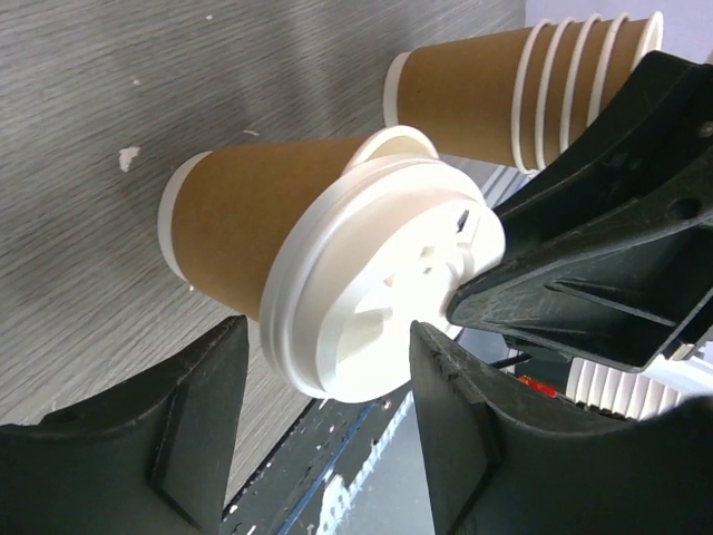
<question>What distance is the spot at <322, 458> from the camera at?
1: 33.8 centimeters
2: 49.7 centimeters</question>
<answer>1: 33.8 centimeters</answer>
<question>How far back from the lens is the spot at <585, 110>?
1: 6.8 centimeters
2: 12.8 centimeters
3: 24.4 centimeters
4: 3.6 centimeters</question>
<answer>3: 24.4 centimeters</answer>
<question>From where this photo was taken, how far away is the spot at <611, 204>?
1: 11.8 centimeters
2: 19.5 centimeters</question>
<answer>2: 19.5 centimeters</answer>
<question>Need depth of the spot at <149, 230> from the camera.
1: 18.7 centimeters
2: 184.3 centimeters
3: 85.9 centimeters
4: 40.1 centimeters</question>
<answer>1: 18.7 centimeters</answer>
